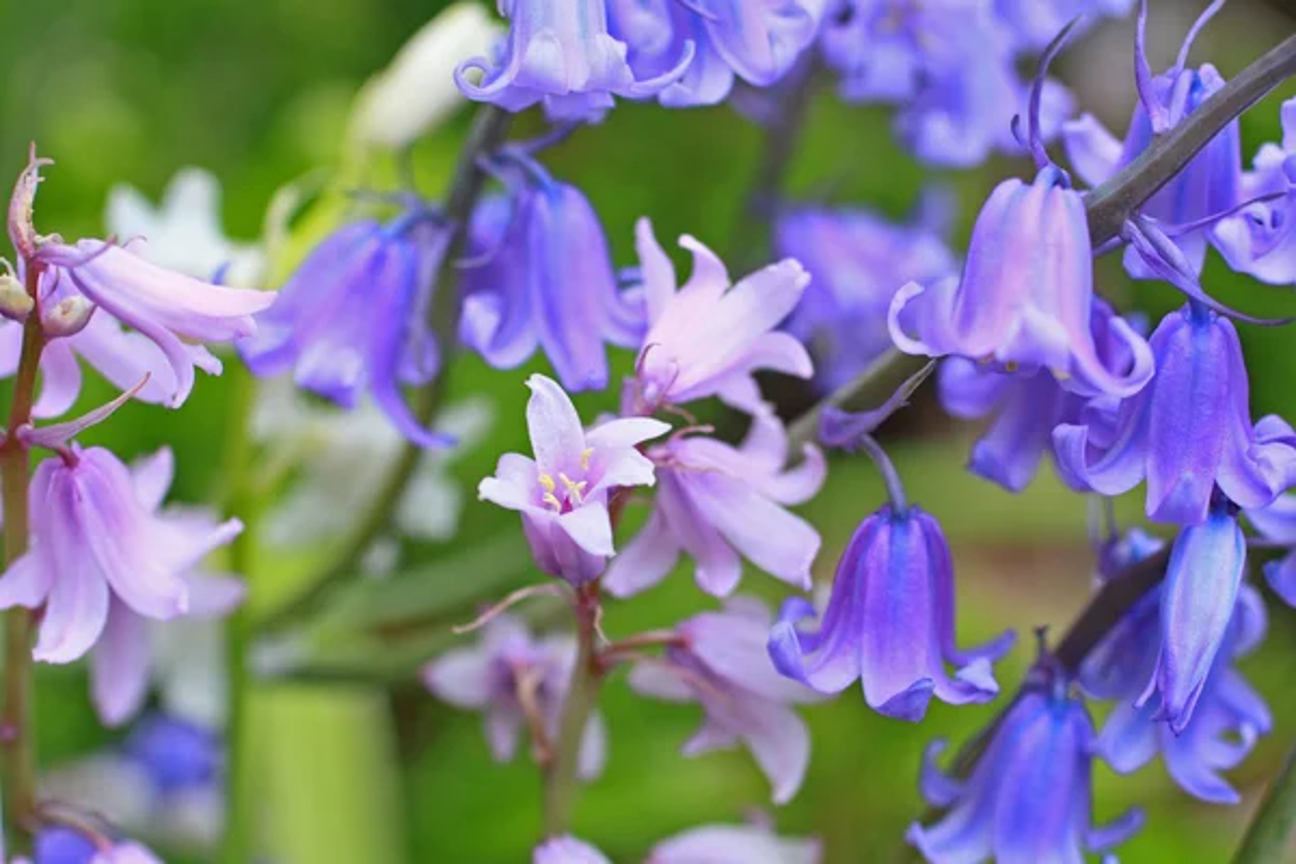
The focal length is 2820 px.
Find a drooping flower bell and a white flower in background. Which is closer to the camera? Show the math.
Drooping flower bell: pixel (135, 629), depth ~ 23.9 cm
White flower in background: pixel (348, 484), depth ~ 30.6 cm
Compare the depths: 23.9 < 30.6
Closer: drooping flower bell
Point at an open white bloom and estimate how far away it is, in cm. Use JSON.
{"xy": [184, 230], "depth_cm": 29.0}
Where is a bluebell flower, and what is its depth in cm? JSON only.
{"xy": [1024, 294], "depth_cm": 19.7}
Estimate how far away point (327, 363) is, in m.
0.239
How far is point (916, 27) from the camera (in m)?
0.270
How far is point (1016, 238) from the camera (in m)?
0.198
